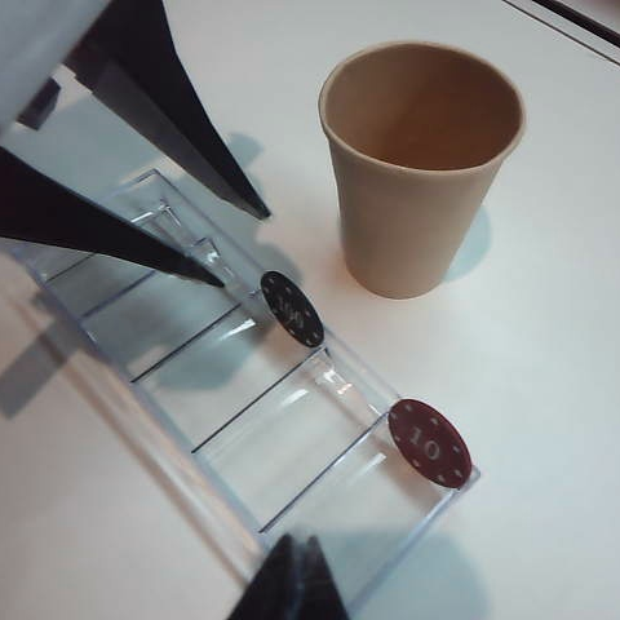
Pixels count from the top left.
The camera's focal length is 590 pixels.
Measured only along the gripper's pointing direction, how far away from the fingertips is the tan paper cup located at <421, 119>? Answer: around 205 millimeters
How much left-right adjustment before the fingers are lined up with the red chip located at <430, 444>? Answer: right by 36 millimeters
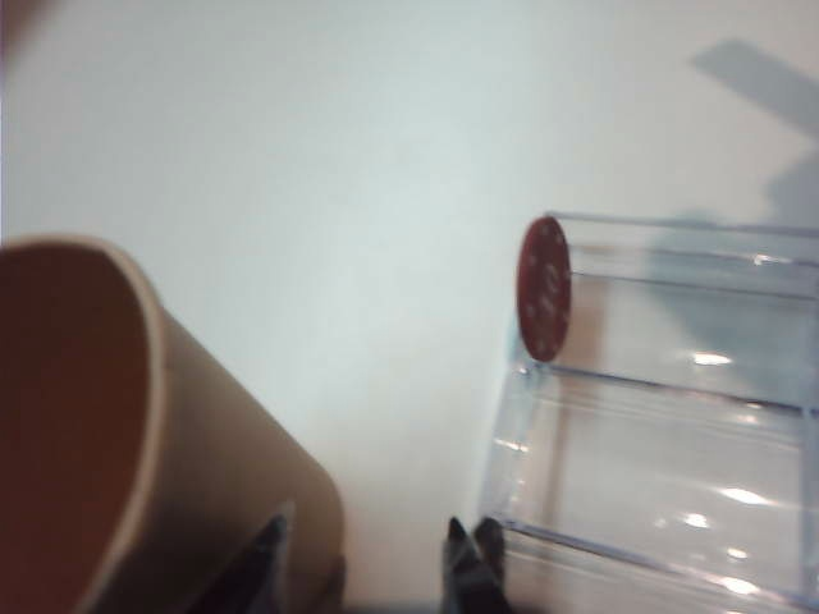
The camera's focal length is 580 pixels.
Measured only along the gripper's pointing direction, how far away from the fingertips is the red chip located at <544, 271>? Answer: around 72 millimeters
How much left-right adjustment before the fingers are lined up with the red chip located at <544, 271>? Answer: right by 41 millimeters
